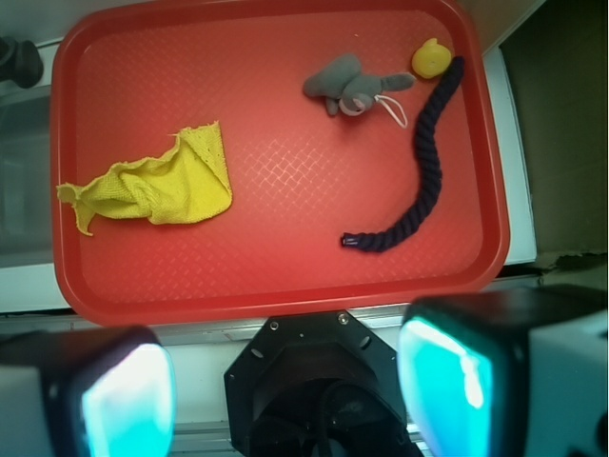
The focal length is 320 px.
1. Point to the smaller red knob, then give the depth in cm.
Not found
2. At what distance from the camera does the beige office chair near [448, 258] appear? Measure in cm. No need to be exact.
Not found
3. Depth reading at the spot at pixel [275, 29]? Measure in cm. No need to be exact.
Around 30 cm
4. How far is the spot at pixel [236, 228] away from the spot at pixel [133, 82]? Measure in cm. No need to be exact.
Around 18 cm
